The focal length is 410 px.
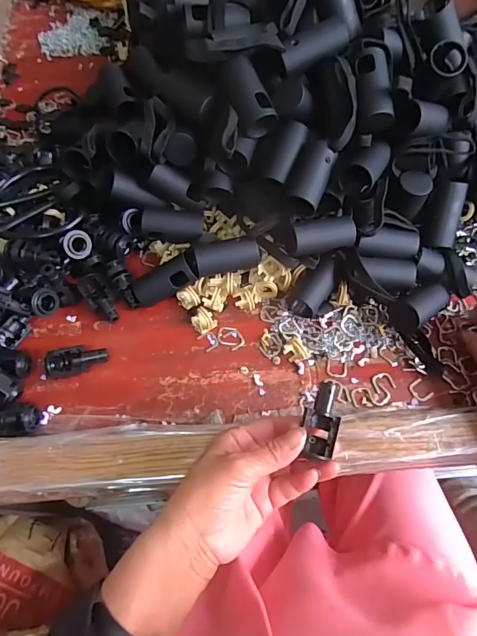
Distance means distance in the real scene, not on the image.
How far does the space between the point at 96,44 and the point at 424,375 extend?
2.029ft

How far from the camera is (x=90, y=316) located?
0.416m

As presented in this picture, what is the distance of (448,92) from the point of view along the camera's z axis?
0.387 meters

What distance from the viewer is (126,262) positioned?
437 mm

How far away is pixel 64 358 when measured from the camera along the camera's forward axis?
1.263ft

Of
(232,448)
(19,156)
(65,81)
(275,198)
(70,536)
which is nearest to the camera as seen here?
(232,448)

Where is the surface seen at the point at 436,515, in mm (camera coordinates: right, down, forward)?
(213, 212, 443)

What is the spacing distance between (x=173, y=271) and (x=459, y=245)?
0.299 m

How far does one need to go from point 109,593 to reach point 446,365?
0.337m

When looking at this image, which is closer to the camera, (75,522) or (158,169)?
(158,169)

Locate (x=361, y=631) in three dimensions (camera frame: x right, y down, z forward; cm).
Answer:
(8.9, 22.7, 29.8)

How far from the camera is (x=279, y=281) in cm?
42.6

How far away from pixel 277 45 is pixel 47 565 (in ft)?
2.711

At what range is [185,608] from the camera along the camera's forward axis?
256mm

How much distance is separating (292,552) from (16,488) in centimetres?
25.8

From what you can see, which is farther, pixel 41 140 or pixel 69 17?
pixel 69 17

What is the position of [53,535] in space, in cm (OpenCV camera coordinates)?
(-33.6, 39.4, 74.8)

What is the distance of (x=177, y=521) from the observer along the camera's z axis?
25.5cm

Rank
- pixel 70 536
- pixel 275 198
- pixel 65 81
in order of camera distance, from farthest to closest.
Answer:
pixel 70 536, pixel 65 81, pixel 275 198

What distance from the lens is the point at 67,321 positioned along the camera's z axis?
41.5cm

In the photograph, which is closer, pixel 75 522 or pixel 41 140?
pixel 41 140

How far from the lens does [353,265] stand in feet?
1.274

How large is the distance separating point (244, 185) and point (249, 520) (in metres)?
0.293
